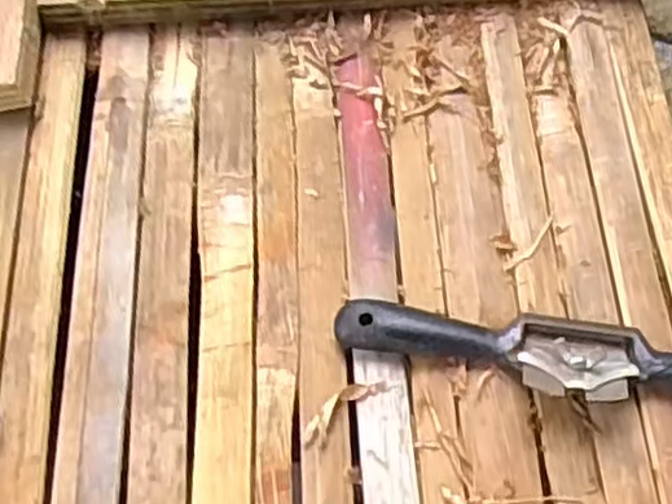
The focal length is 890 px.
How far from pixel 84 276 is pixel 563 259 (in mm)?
213

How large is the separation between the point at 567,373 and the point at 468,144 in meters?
0.128

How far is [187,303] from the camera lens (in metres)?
0.397

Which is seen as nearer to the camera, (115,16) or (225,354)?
(225,354)

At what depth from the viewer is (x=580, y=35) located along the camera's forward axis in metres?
0.447

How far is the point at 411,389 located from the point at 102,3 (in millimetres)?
242

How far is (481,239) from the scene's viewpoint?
40.3cm

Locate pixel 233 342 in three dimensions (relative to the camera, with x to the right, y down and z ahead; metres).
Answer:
(-0.043, 0.039, 0.385)

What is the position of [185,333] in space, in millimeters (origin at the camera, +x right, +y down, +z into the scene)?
(-64, 35, 392)

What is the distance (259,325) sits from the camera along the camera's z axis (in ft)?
1.274

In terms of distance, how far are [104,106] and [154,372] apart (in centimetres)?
13.7

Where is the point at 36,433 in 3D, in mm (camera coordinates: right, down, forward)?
(-120, 74, 372)

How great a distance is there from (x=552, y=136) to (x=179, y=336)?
0.199 m

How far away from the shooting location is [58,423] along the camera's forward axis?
0.373 m

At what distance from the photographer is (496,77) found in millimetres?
441

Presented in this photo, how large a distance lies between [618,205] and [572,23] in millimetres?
106

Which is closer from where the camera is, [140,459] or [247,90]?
[140,459]

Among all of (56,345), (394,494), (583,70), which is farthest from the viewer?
(583,70)

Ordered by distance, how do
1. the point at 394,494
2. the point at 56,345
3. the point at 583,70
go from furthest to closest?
1. the point at 583,70
2. the point at 56,345
3. the point at 394,494

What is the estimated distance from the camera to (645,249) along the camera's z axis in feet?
1.294

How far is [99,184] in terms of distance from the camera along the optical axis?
1.375 ft

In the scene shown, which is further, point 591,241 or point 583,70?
point 583,70

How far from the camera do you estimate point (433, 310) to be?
389 mm
